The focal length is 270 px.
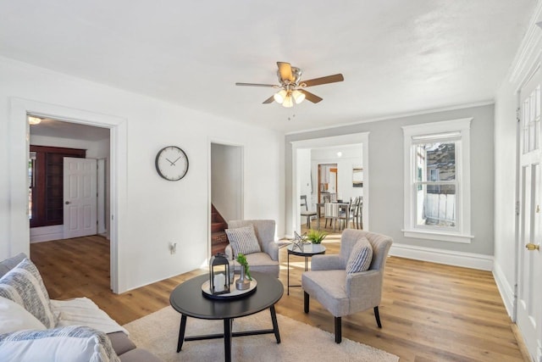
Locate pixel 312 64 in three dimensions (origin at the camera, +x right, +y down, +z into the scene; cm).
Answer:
(41, -116, 275)

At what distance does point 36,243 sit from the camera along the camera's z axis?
6141 mm

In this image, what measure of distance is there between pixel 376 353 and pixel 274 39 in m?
2.67

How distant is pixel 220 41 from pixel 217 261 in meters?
1.83

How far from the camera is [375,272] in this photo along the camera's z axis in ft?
8.11

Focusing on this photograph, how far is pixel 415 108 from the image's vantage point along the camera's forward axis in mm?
4457

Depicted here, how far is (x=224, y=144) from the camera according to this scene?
5.05 metres

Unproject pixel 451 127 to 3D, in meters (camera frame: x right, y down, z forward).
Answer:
(2.92, -0.86, 4.43)

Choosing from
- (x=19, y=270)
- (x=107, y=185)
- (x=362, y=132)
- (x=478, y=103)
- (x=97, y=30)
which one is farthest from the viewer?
(x=107, y=185)

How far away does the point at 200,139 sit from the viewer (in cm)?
452

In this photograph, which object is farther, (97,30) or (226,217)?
(226,217)

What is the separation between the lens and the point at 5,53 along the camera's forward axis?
254cm

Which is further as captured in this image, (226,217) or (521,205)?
(226,217)

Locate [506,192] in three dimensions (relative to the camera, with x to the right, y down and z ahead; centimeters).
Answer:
(270, 13, 314)

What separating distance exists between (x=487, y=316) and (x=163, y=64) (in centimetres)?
414

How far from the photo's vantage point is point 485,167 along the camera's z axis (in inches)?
165

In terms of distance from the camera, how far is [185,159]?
13.9ft

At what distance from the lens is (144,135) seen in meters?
3.75

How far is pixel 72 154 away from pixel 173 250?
4759mm

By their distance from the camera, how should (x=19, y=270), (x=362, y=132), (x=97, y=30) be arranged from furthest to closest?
(x=362, y=132) → (x=97, y=30) → (x=19, y=270)

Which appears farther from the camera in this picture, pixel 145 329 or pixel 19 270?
pixel 145 329

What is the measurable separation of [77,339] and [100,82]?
127 inches

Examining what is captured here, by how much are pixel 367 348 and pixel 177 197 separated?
3.13 m
